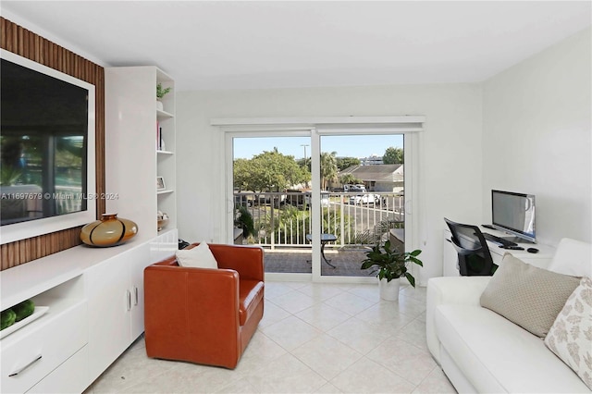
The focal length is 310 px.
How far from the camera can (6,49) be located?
5.96 ft

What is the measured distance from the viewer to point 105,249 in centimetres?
222

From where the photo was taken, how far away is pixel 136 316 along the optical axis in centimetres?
228

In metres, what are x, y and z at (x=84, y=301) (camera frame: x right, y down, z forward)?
(-1.21, 0.60, 1.76)

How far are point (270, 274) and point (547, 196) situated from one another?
2.88 m

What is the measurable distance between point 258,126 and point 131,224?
6.08ft

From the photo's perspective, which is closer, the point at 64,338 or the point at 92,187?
the point at 64,338

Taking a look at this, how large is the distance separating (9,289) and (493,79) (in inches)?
165

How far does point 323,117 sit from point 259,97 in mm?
801

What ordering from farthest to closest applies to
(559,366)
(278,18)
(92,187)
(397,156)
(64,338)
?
(397,156), (92,187), (278,18), (64,338), (559,366)

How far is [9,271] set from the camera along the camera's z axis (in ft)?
5.75

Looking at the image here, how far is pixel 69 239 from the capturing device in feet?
7.54

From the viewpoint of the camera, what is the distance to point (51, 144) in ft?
6.56

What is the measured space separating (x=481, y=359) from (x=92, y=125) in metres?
2.96

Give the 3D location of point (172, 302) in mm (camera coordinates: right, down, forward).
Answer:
(-814, 698, 2025)

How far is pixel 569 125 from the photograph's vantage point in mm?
2322

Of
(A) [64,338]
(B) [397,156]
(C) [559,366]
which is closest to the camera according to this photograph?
(C) [559,366]

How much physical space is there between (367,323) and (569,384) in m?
1.56

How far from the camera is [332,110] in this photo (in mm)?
3584

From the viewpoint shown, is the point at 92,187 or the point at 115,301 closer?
the point at 115,301

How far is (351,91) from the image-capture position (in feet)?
11.7

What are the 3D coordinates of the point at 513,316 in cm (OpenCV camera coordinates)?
(120, 66, 170)
